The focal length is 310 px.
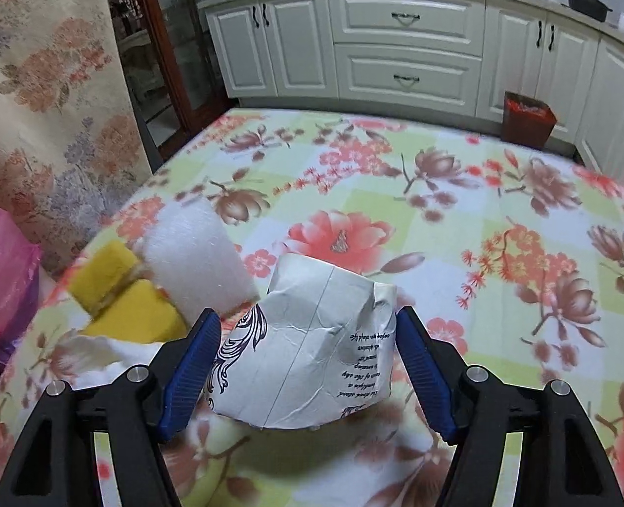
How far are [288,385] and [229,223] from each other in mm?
182

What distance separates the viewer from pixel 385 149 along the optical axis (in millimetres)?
287

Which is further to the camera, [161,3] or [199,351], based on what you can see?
[161,3]

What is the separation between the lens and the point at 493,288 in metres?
0.177

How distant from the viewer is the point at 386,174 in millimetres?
262

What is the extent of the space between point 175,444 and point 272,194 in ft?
0.695

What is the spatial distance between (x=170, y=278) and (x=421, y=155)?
0.246 meters

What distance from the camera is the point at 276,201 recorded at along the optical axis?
0.259 meters

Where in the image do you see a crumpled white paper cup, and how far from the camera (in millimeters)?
(306, 351), 95 millimeters

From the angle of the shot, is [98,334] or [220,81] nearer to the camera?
[98,334]

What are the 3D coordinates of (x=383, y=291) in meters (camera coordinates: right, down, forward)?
(0.026, 0.014, 0.109)

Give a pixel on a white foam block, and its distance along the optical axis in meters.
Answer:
[198, 257], 0.171 meters

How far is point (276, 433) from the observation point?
142 mm

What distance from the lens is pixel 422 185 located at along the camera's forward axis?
24.7 centimetres

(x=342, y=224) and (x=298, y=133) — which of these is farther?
(x=298, y=133)

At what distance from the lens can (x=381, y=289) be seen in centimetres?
10.9

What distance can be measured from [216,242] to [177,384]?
0.365 feet

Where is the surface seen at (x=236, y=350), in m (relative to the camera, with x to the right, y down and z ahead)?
(-0.026, 0.034, 0.100)

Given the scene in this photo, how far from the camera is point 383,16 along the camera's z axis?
1.044m
